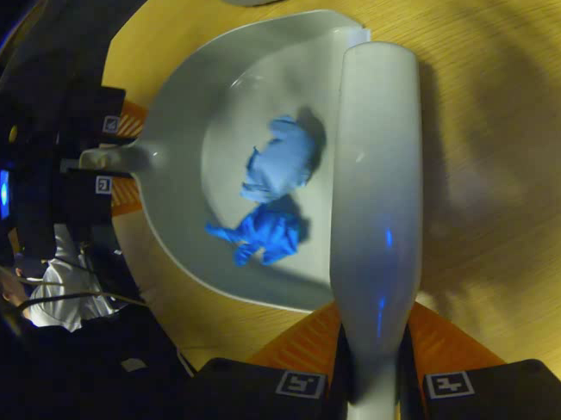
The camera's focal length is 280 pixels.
How much distance lies between the surface at (378, 222) and the surface at (345, 231), point to point? Measure in cm. Answer: 1.3
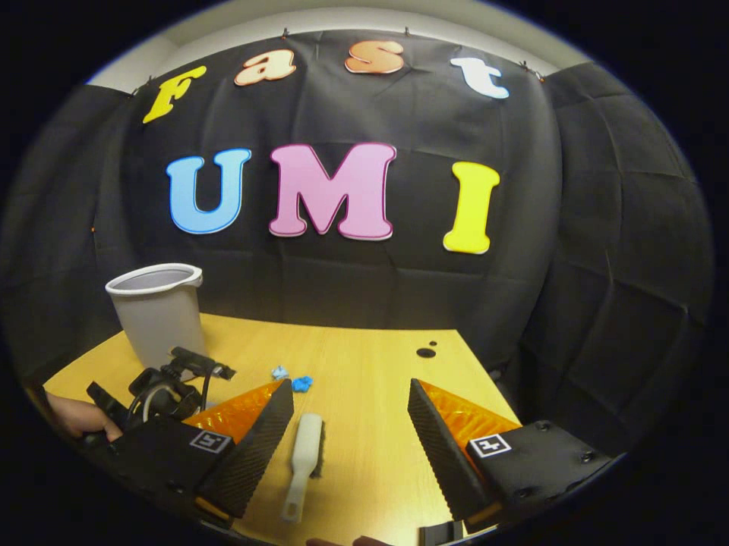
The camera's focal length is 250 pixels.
How much distance lies between the surface at (383, 449) and the surface at (280, 190), point to point? Measure in cm. Answer: 71.2
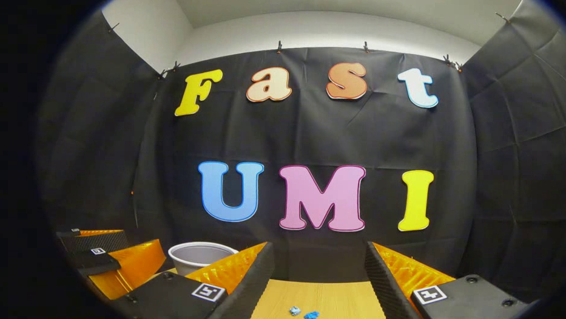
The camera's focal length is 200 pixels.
How much distance lies between the surface at (230, 243) and the surface at (179, 146), point to point? Measure in cm. Answer: 57.6
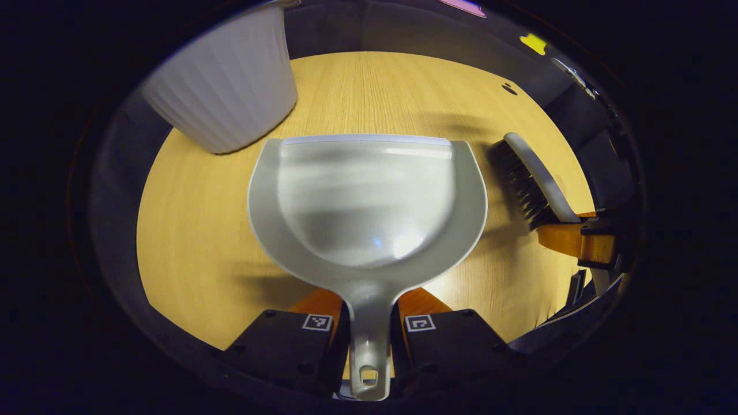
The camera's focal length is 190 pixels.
How much distance lies between the dustpan at (369, 199) and the surface at (424, 195), point to point? Measure in cm. Answer: 4.7
